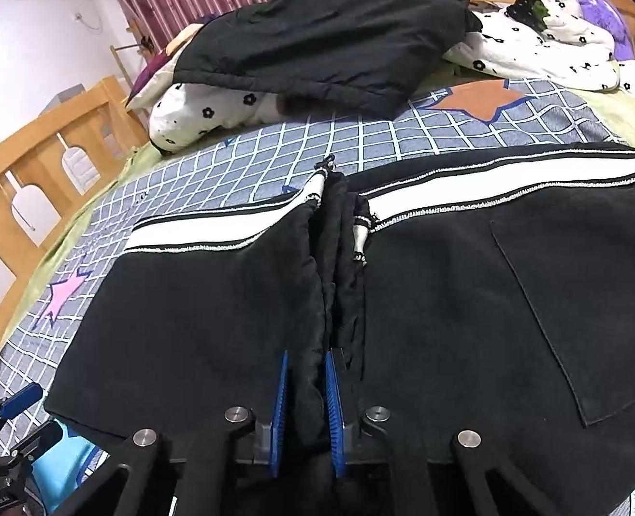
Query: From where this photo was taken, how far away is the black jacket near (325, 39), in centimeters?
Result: 37.9 centimeters
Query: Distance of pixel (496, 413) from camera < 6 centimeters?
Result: no
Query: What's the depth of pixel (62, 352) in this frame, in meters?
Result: 0.254 meters
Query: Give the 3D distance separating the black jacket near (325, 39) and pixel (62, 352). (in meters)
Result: 0.576 meters
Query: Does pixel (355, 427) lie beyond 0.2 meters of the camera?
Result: no
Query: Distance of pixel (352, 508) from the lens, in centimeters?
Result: 8.8 centimeters
